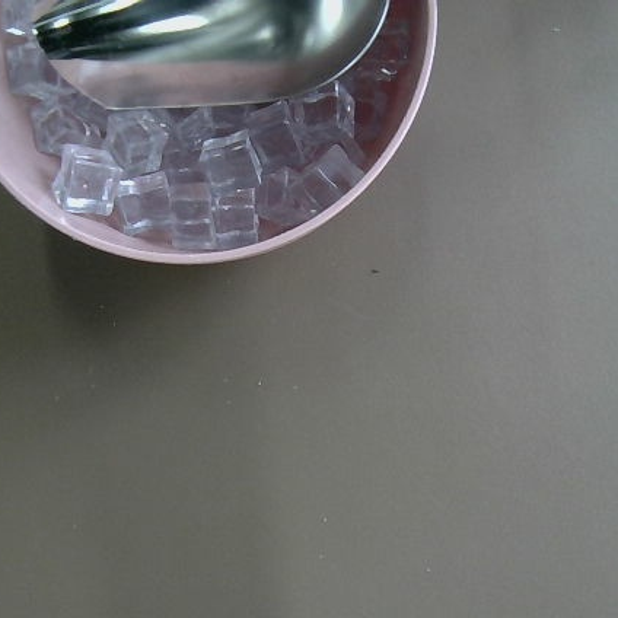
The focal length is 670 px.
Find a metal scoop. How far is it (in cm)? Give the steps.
Pixel: (128, 51)
Edges: (45, 53), (363, 53)
Size in the image = 363 - 45 = 318 px
True size ≈ 13.3 cm
Depth = focal length × true size / size in the image = 670 × 13.3 / 318 = 28.0 cm
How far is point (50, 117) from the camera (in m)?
0.31
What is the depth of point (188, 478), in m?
0.35
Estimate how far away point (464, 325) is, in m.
0.35
